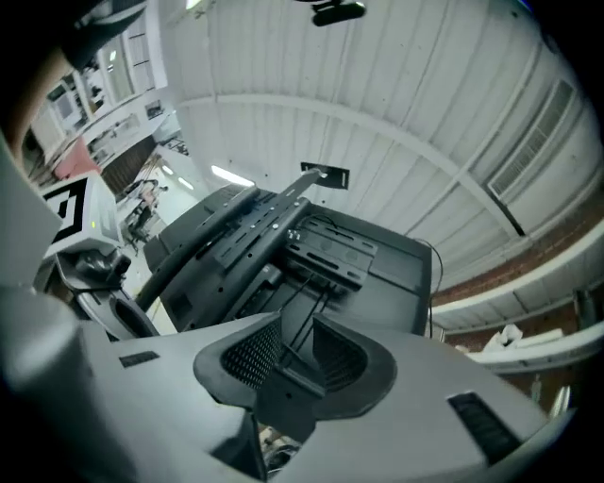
Operator: depth from camera for point column 181, row 224
In metres, please.
Robot: 0.62 m
Operator: Tell me how far into the scene point column 263, row 171 sits, measured from the camera. In metres, please.
Robot: 2.45 m
Operator: ok so point column 292, row 368 and point column 252, row 181, which one is further away from the camera in this shot
Robot: point column 252, row 181
Operator: Tell me the distance from the camera to point column 213, row 183. In metres, please.
Robot: 3.87 m
Operator: What distance is point column 257, row 171 from the camera at (metres)?
Robot: 2.55 m
Operator: What's the straight distance from point column 325, row 115 over to point column 252, row 181 (metres)?
Robot: 1.45 m
Operator: Find the depth of point column 325, row 115. In metres, please.
Robot: 1.28 m
